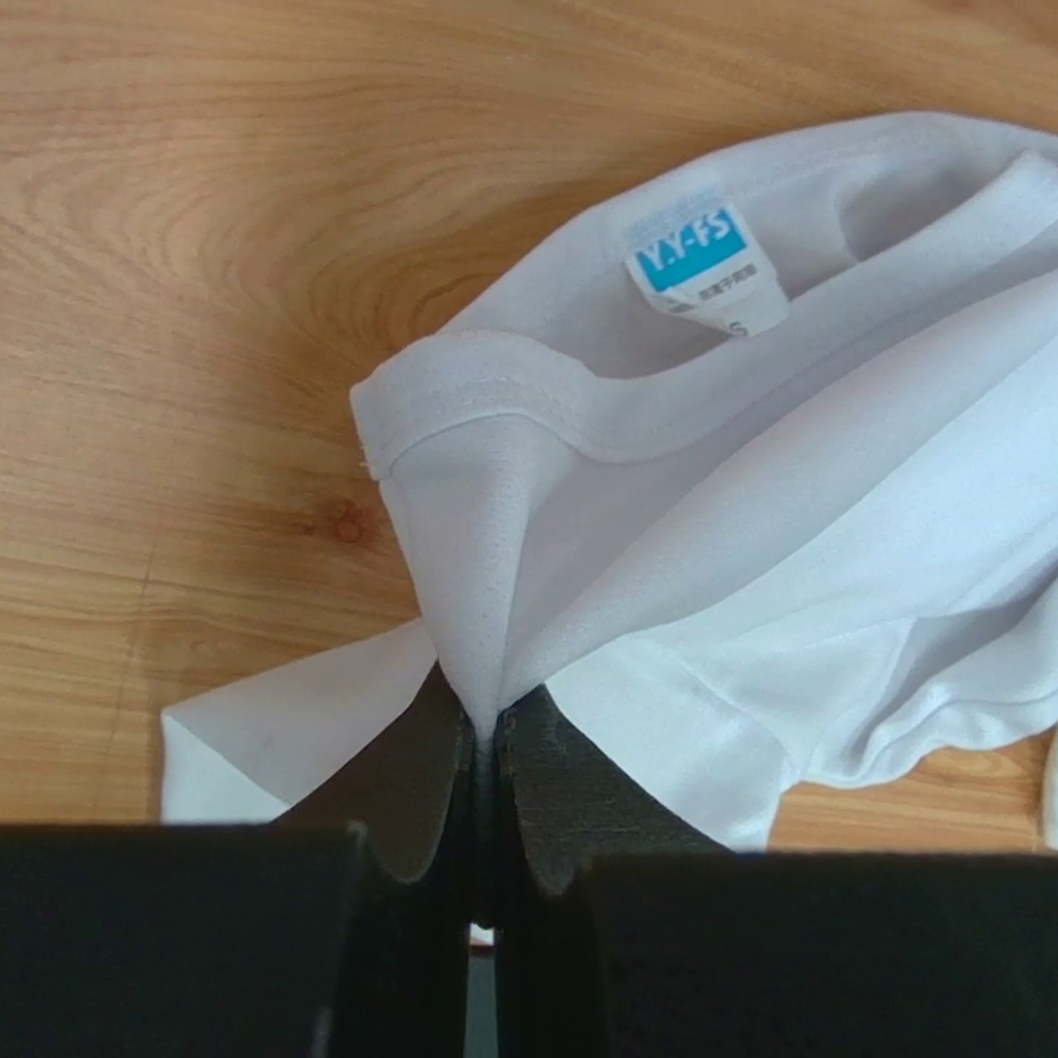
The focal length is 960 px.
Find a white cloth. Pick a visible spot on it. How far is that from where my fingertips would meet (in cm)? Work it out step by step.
Where the fingertips would meet: at (485, 660), depth: about 14.9 cm
White cloth: at (885, 619), depth: about 24.2 cm
Ahead = object depth - fingertip depth = 24.2 - 14.9 = 9.3 cm
Right of the fingertips: about 10.1 cm
Down from the fingertips: about 0.2 cm
Distance = sqrt(ahead^2 + right^2 + down^2) = sqrt(9.3^2 + 10.1^2 + 0.2^2) = 13.7 cm
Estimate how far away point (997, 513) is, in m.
0.232
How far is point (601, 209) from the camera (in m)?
0.198
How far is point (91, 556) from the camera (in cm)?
20.5
